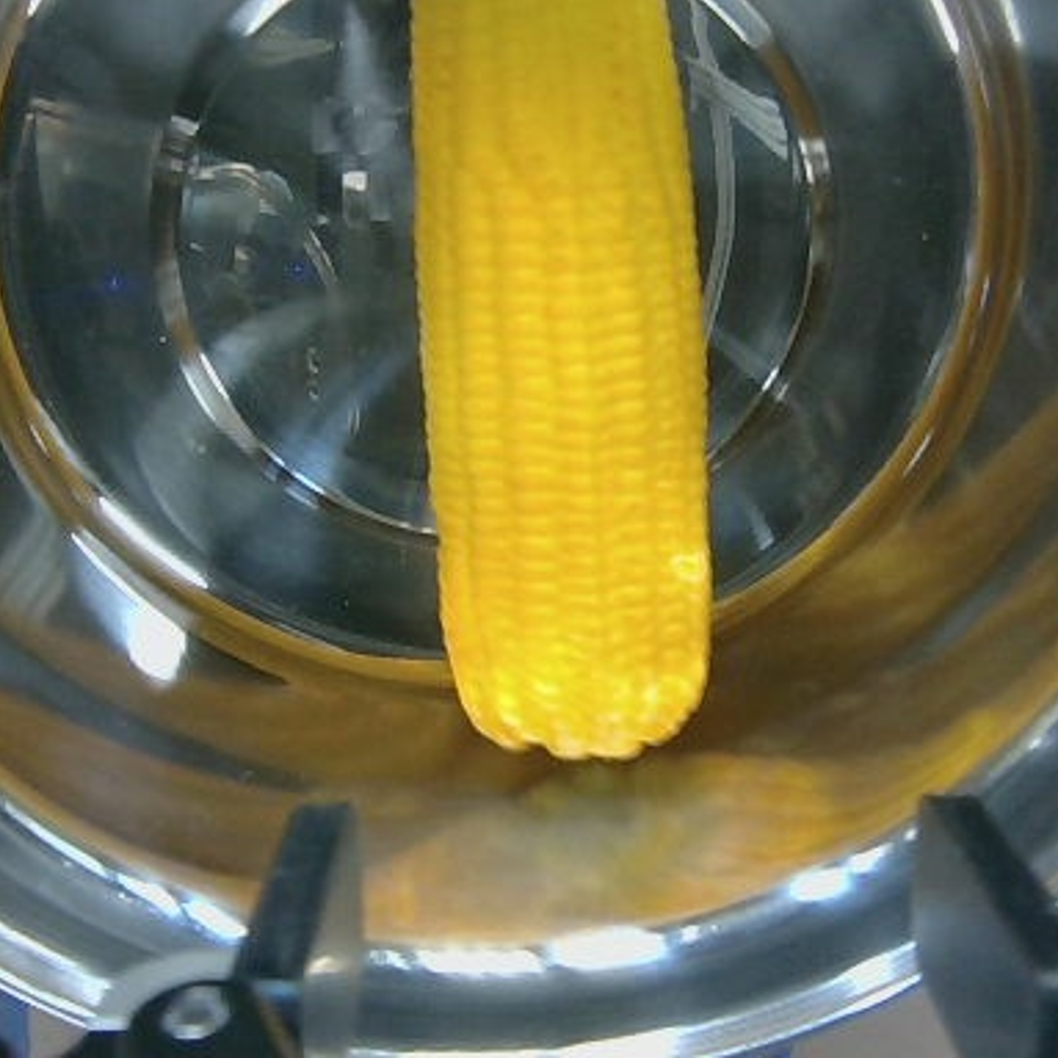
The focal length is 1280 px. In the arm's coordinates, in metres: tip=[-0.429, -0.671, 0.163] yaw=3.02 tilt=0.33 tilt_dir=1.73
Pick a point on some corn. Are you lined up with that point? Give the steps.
Corn: at (553, 161)
Where the gripper would land: (571, 594)
Error right in the picture ≈ -0.003 m
Error up in the picture ≈ 0.072 m
Picture right, in the arm's axes = (cos(yaw), sin(yaw)) = (cos(3.02), sin(3.02)) = (-0.993, 0.121)
Picture up, in the arm's axes = (-sin(yaw), cos(yaw)) = (-0.121, -0.993)
Move = error right × picture right + error up × picture up = -0.003 × (-0.993, 0.121) + 0.072 × (-0.121, -0.993) = (-0.006, -0.072) m
New position = tip + move = (-0.429, -0.671) + (-0.006, -0.072) = (-0.435, -0.743) m
Length of the move = √((-0.006)² + (-0.072)²) = 0.072 m
Lined up (within 0.02 m)? 0.072 ≥ 0.02, so no
